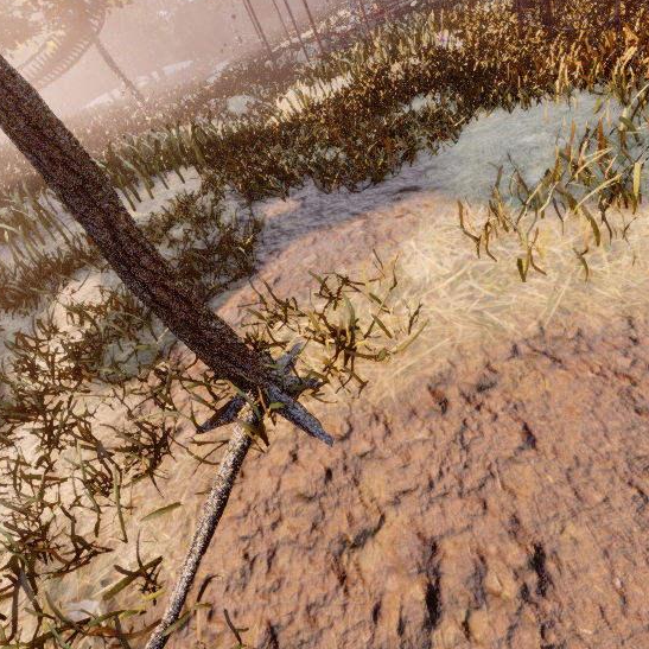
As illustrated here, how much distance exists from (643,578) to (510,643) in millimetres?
539

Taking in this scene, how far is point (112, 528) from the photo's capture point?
8.00ft

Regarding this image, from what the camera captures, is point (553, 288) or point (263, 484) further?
point (553, 288)

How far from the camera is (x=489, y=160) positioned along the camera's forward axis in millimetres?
3907

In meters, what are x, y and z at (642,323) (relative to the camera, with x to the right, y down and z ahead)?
(1.73, -0.01, 2.06)

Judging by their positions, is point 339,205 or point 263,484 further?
point 339,205

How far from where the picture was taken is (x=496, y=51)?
31.6 ft

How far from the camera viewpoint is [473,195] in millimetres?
3581

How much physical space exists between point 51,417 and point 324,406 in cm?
238

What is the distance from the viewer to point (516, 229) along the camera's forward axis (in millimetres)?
2857

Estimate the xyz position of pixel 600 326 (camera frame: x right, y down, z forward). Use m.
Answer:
(1.57, 0.01, 2.14)

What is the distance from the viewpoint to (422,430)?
2.16 meters

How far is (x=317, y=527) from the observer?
2016mm

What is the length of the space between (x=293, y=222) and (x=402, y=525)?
3.72 m

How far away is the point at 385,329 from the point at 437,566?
4.49 feet

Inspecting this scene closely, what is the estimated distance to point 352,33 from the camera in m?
21.2

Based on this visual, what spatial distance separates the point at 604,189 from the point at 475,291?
129 centimetres

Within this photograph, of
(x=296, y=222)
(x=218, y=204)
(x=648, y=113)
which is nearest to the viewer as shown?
(x=648, y=113)

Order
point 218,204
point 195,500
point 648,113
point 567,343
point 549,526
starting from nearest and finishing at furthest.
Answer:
point 549,526, point 567,343, point 195,500, point 648,113, point 218,204

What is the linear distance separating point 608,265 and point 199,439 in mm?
2968

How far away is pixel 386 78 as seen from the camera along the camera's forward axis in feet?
33.7

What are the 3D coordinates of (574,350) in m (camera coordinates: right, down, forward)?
(1.40, 0.14, 2.12)
